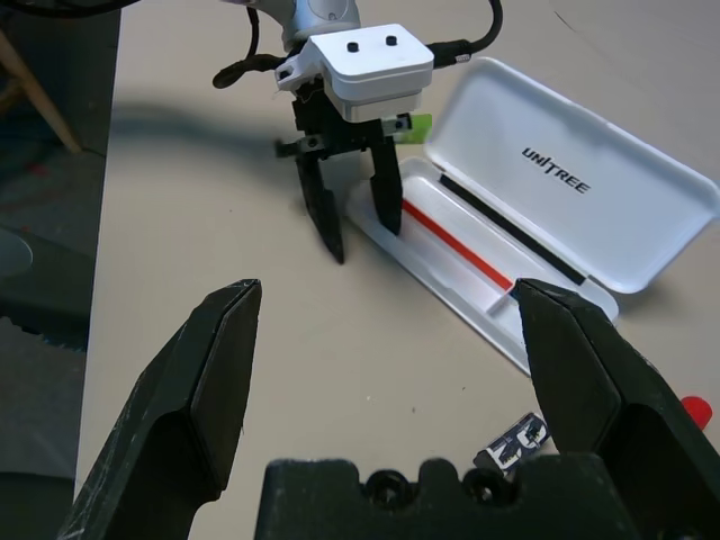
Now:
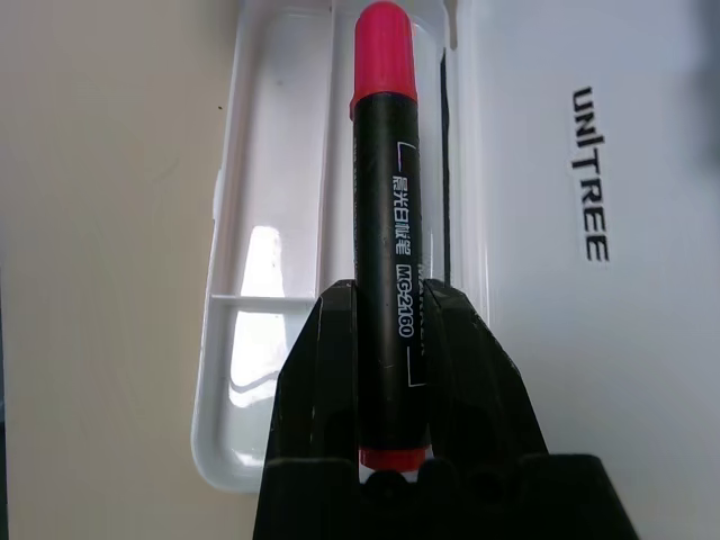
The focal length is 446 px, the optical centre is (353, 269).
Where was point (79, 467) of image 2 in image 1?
[133, 387]
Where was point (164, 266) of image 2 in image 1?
[195, 282]
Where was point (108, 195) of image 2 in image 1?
[163, 247]
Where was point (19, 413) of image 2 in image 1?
[98, 357]
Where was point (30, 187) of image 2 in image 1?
[117, 242]
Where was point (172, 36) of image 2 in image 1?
[206, 175]
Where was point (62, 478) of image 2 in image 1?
[121, 393]
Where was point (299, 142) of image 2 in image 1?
[276, 224]
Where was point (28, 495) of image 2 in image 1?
[99, 402]
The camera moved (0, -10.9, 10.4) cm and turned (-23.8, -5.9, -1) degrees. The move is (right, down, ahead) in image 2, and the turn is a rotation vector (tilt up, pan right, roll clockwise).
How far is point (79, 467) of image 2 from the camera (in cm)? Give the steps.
Match in image 1: (133, 387)
Lens distortion: small
Without the rotation = (133, 387) rotated by (23.8, 5.9, 1) degrees = (191, 194)
Shift in y = 194 − 467 = -273 px
Pixels from centre = 194 − 269 = -75 px
Depth = (focal length × move down − pixels from centre × move ahead) ÷ shift = (446 × (-10.9) − (-75) × 10.4) ÷ (-273) = (-4861.4 − (-780)) ÷ (-273) = -4081.4 ÷ (-273) = 15.0 cm
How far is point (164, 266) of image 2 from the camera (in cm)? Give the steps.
Match in image 1: (195, 282)
Lens distortion: small
Without the rotation = (195, 282) rotated by (23.8, 5.9, 1) degrees = (237, 88)
Shift in y = 88 − 266 = -178 px
Pixels from centre = 88 − 269 = -181 px
Depth = (focal length × move down − pixels from centre × move ahead) ÷ shift = (446 × (-10.9) − (-181) × 10.4) ÷ (-178) = (-4861.4 − (-1882.4)) ÷ (-178) = -2979 ÷ (-178) = 16.7 cm
